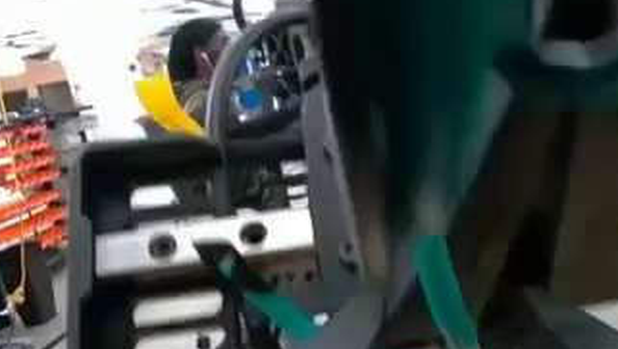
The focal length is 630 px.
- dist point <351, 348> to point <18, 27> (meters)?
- 5.097 m
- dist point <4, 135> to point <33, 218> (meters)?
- 0.580 m
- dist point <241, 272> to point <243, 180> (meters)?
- 0.027 m
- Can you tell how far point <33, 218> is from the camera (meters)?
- 4.100 m
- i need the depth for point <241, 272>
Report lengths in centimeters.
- 14.9 cm
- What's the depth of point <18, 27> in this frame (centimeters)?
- 466.3 cm
